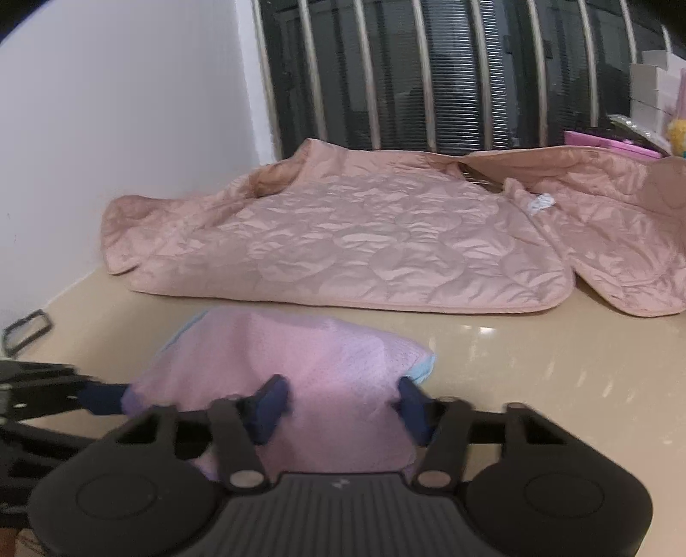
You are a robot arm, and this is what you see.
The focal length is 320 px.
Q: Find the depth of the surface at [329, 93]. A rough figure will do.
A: 653 millimetres
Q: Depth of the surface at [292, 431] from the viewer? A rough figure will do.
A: 133 millimetres
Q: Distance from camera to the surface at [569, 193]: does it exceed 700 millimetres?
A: no
